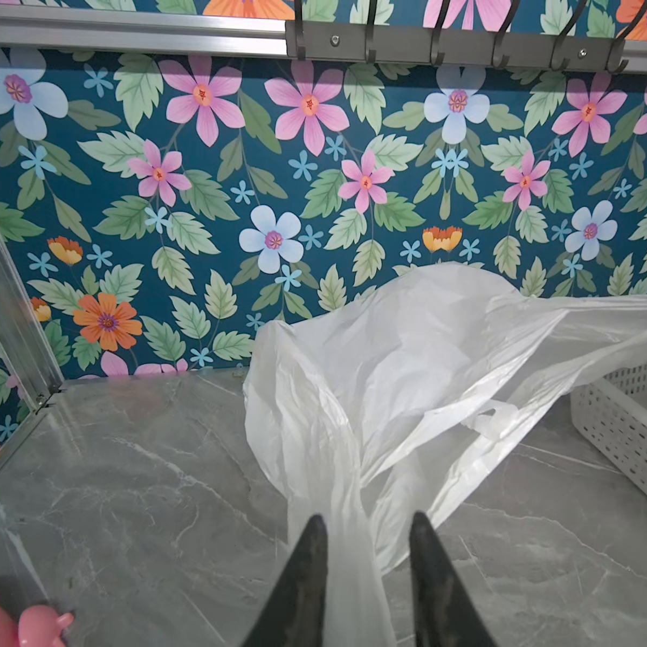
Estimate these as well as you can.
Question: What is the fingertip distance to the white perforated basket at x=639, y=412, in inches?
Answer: 13.7 in

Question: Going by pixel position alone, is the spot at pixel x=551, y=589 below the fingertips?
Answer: yes

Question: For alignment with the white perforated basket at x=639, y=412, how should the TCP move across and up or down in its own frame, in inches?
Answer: 9.8 in right, 5.2 in down

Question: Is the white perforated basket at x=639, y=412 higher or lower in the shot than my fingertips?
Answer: higher

